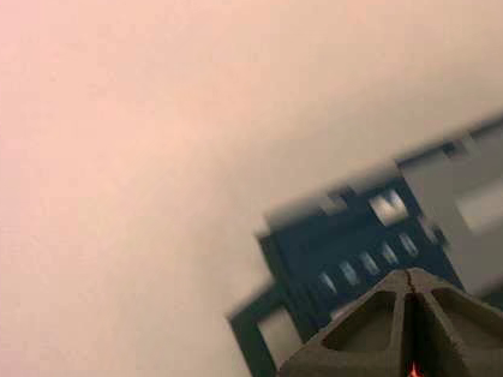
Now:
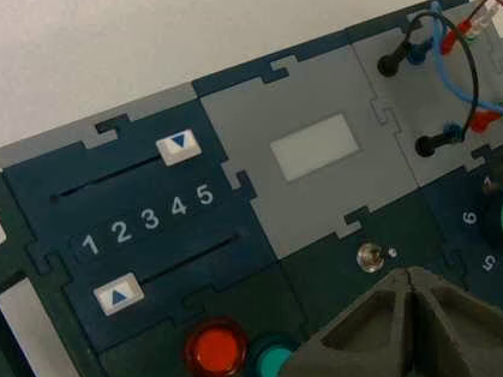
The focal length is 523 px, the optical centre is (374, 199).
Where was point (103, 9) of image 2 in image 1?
[316, 116]
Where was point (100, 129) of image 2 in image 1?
[331, 197]
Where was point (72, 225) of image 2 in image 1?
[316, 268]
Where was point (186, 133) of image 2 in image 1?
[393, 197]
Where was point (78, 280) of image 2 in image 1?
[321, 311]
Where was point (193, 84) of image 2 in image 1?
[395, 160]
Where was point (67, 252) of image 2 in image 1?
[314, 290]
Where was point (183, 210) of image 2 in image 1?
[395, 260]
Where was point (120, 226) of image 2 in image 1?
[350, 270]
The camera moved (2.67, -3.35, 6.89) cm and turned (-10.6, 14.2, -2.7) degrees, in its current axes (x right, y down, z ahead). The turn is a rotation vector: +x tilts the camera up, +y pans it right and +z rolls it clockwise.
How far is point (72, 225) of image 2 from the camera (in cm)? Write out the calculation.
Match in image 1: (316, 268)
Lens distortion: small
Without the rotation = (316, 268) rotated by (10.6, -14.2, 2.7) degrees = (178, 165)
Parallax in x = 178 - 72 = 106 px
Pixels from centre = 178 - 374 = -196 px
Depth = (focal length · move right - pixels from centre · move ahead) / parallax = (523 · 2.67 - (-196) · 6.89) / 106 = (1396.41 - (-1350.44)) / 106 = 2746.85 / 106 = 25.9 cm
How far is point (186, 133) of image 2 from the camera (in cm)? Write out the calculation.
Match in image 1: (393, 197)
Lens distortion: small
Without the rotation = (393, 197) rotated by (10.6, -14.2, 2.7) degrees = (263, 95)
Parallax in x = 263 - 186 = 77 px
Pixels from centre = 263 - 374 = -111 px
Depth = (focal length · move right - pixels from centre · move ahead) / parallax = (523 · 2.67 - (-111) · 6.89) / 77 = (1396.41 - (-764.79)) / 77 = 2161.2 / 77 = 28.1 cm
